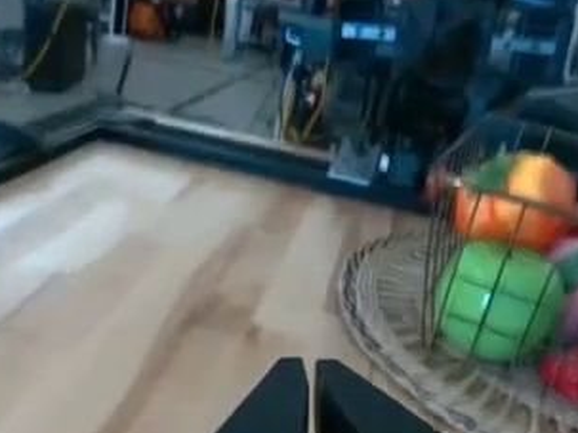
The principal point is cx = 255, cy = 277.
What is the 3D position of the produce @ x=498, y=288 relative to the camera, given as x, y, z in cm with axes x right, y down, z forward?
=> [14.9, 0.8, 37.8]
